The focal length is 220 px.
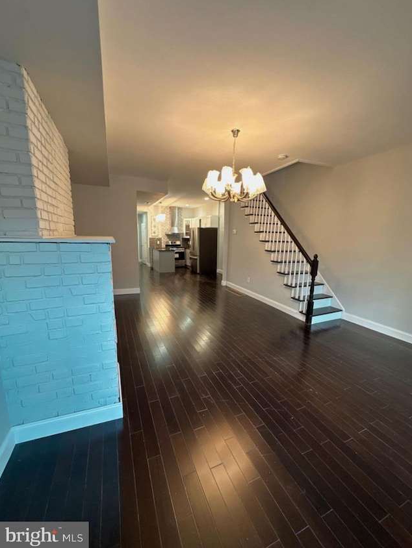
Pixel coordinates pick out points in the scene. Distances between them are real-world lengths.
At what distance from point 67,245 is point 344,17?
7.28 feet

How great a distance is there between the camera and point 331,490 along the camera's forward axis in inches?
51.6

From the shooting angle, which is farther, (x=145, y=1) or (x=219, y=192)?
(x=219, y=192)

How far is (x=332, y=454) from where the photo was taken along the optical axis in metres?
1.54

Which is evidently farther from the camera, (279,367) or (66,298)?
(279,367)

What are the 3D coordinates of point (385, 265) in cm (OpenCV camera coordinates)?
(281, -13, 345)

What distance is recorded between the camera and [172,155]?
367cm

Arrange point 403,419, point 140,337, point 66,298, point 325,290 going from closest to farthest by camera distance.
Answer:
point 66,298 < point 403,419 < point 140,337 < point 325,290

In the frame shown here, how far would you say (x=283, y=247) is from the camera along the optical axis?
472cm

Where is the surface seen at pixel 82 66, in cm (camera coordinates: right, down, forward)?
(-85, -142, 152)

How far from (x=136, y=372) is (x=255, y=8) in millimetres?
3017

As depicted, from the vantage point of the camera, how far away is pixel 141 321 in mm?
3825

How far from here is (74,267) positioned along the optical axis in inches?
60.8

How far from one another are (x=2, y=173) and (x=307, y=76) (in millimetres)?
2353

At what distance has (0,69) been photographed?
4.60 feet

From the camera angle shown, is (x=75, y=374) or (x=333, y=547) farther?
(x=75, y=374)

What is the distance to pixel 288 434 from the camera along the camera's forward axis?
5.50ft

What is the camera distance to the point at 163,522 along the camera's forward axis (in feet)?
3.74

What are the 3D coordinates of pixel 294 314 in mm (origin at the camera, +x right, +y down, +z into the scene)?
(1689, 778, 4219)

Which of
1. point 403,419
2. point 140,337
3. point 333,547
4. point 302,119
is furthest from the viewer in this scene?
point 140,337

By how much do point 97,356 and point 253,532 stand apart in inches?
54.9

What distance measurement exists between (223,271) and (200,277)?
4.51 feet

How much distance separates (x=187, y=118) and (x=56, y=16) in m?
1.51
